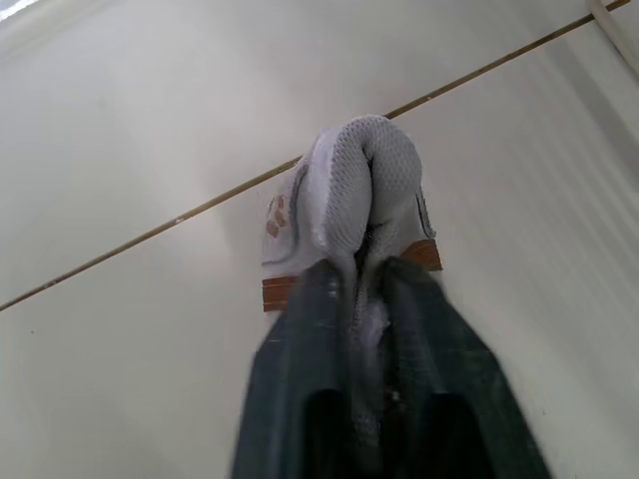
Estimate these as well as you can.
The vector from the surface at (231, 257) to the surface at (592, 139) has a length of 15.4 centimeters.
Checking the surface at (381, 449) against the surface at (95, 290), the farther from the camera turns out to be the surface at (95, 290).
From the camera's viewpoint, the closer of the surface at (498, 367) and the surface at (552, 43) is the surface at (498, 367).
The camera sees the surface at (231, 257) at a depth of 17.1 centimeters.
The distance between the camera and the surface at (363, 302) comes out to 8.7 centimeters.
